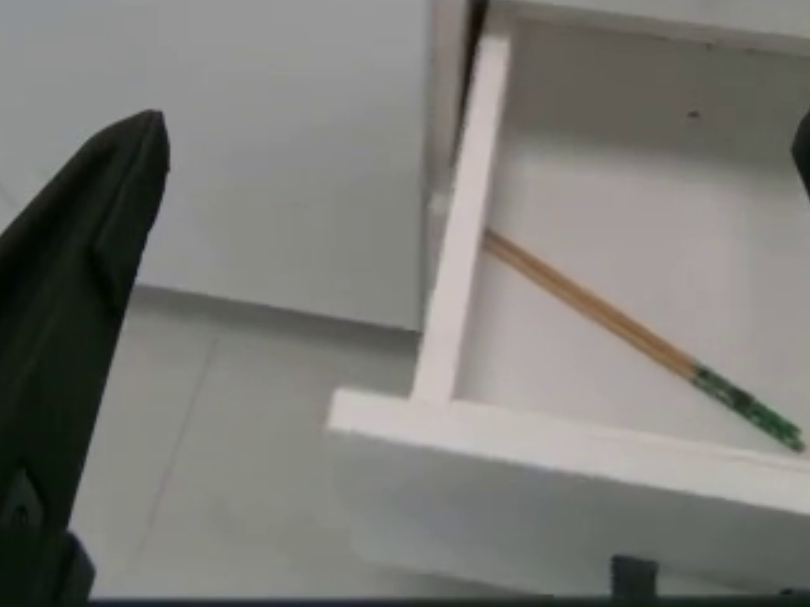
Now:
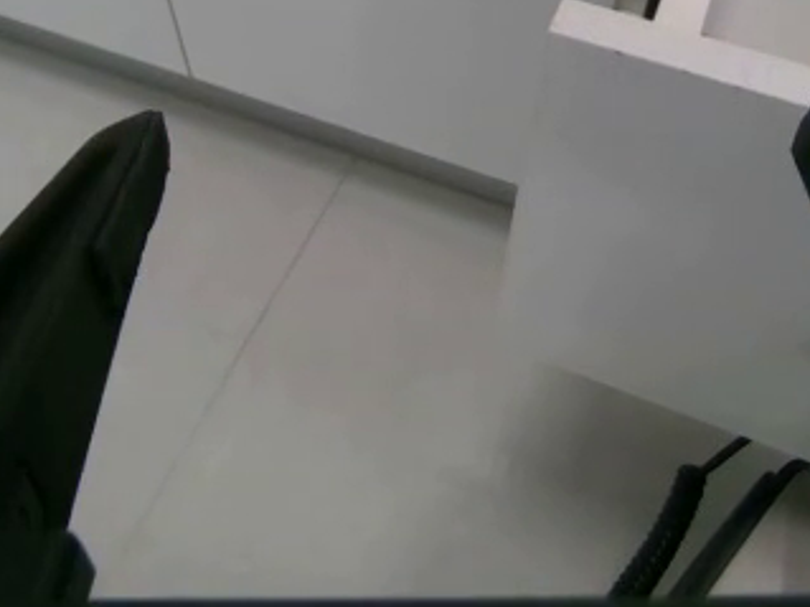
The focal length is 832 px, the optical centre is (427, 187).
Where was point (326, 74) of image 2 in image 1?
[179, 257]
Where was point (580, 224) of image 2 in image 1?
[395, 513]
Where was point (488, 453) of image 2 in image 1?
[388, 578]
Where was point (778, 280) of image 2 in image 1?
[552, 536]
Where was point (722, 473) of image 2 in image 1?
hidden
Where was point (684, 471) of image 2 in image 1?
hidden
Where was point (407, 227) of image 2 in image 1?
[282, 371]
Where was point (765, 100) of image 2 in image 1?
[500, 459]
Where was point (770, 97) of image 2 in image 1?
[503, 458]
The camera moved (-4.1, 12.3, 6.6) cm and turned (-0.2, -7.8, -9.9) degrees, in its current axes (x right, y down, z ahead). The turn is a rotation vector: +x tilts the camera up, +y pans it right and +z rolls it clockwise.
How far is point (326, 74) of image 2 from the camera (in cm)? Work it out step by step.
In image 1: (179, 257)
Lens distortion: small
Corrected for the turn = (179, 257) rotated by (0.2, 7.8, 9.9) degrees = (290, 219)
Parallax in y = 219 − 74 = 145 px
Pixels from centre = 219 − 187 = 32 px
Depth = (focal length × move down − pixels from centre × move ahead) ÷ parallax = (832 × 12.3 − 32 × 6.6) ÷ 145 = (10233.6 − 211.2) ÷ 145 = 10022.4 ÷ 145 = 69.1 cm
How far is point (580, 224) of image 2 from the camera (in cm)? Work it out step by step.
In image 1: (395, 513)
Lens distortion: small
Corrected for the turn = (395, 513) rotated by (0.2, 7.8, 9.9) degrees = (453, 509)
Parallax in y = 509 − 224 = 285 px
Pixels from centre = 509 − 187 = 322 px
Depth = (focal length × move down − pixels from centre × move ahead) ÷ parallax = (832 × 12.3 − 322 × 6.6) ÷ 285 = (10233.6 − 2125.2) ÷ 285 = 8108.4 ÷ 285 = 28.5 cm
